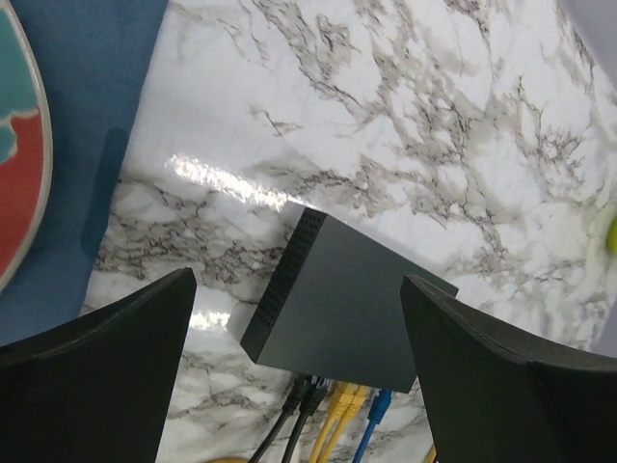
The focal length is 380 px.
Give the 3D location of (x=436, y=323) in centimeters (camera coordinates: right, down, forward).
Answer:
(3.5, 2.4, 10.5)

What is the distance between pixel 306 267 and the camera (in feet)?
0.741

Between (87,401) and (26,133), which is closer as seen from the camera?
(87,401)

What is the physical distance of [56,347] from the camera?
0.074m

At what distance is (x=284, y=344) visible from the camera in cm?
23.1

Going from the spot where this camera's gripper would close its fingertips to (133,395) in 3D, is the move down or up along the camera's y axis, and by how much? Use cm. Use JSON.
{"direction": "down", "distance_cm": 2.3}

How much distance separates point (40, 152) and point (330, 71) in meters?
0.161

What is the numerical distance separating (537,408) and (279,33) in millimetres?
212

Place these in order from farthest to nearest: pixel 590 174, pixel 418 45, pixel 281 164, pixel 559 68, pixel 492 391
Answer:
pixel 590 174 → pixel 559 68 → pixel 418 45 → pixel 281 164 → pixel 492 391

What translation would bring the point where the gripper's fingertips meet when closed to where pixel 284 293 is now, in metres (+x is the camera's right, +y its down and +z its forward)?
(-0.009, 0.016, 0.078)

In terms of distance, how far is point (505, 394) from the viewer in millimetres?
68

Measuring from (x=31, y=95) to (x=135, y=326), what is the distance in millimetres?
100

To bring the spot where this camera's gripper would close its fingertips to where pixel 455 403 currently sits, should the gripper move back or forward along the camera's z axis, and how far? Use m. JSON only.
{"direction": "back", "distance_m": 0.058}

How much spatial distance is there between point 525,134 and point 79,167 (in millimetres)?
370

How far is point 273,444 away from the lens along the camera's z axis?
0.282m

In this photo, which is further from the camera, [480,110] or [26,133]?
[480,110]

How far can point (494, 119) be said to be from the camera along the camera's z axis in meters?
0.328

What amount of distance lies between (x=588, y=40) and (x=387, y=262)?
33.5 cm

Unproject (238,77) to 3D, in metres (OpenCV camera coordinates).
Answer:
(-0.039, -0.086, 0.203)

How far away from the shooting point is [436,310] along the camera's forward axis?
10.5 cm

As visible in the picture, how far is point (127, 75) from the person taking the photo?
0.548 ft

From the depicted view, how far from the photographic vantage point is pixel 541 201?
0.403m

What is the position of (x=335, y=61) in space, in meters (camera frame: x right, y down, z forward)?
(0.015, -0.108, 0.231)

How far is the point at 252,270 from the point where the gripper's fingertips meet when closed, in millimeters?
92

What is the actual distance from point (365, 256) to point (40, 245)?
17.7 cm

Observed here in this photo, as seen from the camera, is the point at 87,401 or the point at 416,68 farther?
the point at 416,68

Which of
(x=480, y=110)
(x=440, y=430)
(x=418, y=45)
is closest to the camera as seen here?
(x=440, y=430)
